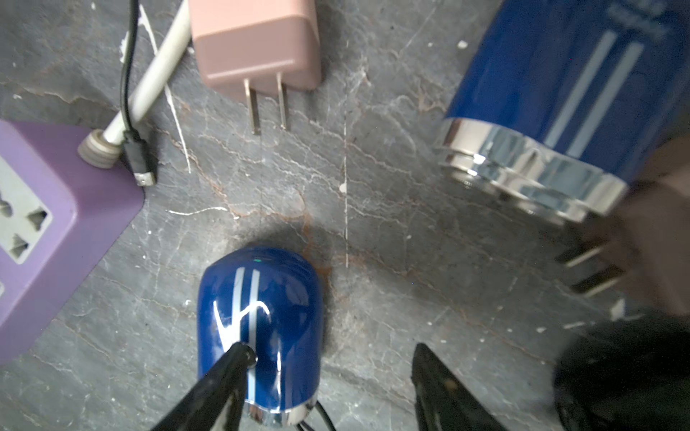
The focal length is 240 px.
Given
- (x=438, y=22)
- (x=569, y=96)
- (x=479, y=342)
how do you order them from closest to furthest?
(x=569, y=96) < (x=438, y=22) < (x=479, y=342)

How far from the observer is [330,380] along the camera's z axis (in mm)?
131

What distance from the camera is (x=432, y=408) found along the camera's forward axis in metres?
0.08

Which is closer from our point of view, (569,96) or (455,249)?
(569,96)

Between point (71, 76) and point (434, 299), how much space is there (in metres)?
0.20

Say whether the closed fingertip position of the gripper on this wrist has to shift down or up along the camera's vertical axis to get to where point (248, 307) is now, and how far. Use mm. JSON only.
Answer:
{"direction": "up", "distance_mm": 18}

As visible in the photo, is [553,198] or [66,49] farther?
[66,49]

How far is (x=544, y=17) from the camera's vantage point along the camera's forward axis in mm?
65

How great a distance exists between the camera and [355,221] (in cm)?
11.1

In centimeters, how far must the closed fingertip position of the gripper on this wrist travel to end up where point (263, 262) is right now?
4.4

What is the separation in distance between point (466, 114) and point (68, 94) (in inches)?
7.07

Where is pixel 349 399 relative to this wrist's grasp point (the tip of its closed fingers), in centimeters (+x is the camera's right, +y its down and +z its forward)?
(0.9, 4.3, 3.6)

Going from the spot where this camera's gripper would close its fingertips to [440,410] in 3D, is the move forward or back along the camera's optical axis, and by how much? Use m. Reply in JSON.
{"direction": "back", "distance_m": 0.019}

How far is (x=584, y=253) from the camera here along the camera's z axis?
3.34 inches

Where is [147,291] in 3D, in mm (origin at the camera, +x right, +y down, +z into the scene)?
(-104, 40, 136)

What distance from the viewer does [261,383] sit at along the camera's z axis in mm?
95

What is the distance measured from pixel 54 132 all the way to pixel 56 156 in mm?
15

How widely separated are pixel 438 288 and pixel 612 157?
0.07 meters

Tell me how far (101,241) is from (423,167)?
0.527 feet

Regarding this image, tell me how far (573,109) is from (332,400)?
0.503 feet

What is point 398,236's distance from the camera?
0.11 m

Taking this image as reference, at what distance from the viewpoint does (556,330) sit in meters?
0.11

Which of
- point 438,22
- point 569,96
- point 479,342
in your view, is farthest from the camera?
point 479,342

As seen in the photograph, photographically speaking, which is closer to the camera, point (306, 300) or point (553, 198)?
point (553, 198)

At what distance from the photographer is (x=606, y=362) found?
10.6cm

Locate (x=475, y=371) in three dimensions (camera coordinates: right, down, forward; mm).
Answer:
(70, 71, 118)

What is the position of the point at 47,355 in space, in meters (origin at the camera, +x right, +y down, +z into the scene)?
(-0.187, 0.086, 0.158)
